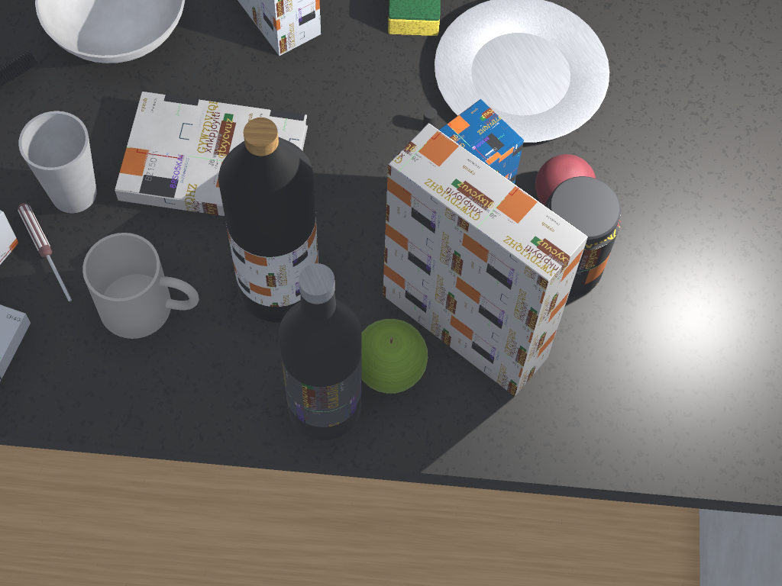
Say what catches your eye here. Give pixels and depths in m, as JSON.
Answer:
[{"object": "plate", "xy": [524, 66], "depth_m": 1.592}, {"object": "book", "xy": [189, 149], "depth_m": 1.511}]

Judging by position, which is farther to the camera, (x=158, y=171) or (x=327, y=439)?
(x=158, y=171)

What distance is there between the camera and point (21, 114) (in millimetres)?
1553

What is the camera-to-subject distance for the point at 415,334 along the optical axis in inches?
54.40

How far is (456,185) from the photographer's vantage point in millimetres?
1207

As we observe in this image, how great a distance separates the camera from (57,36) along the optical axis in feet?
5.12

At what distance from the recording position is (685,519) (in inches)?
84.99

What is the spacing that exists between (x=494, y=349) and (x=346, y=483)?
0.86 m

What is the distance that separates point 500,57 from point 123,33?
1.461 ft

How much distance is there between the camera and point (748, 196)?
1.53 m

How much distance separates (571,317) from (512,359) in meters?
0.14

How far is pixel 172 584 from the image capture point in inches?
82.56

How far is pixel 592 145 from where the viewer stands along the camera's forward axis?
1.55 metres

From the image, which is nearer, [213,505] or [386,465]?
[386,465]

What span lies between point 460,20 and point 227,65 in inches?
11.00

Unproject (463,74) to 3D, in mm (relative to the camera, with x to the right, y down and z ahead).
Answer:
(85, -255, 1581)

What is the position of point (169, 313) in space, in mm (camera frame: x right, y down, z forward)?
(-237, 22, 1449)

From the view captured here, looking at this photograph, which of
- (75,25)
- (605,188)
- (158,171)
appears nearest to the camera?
(605,188)
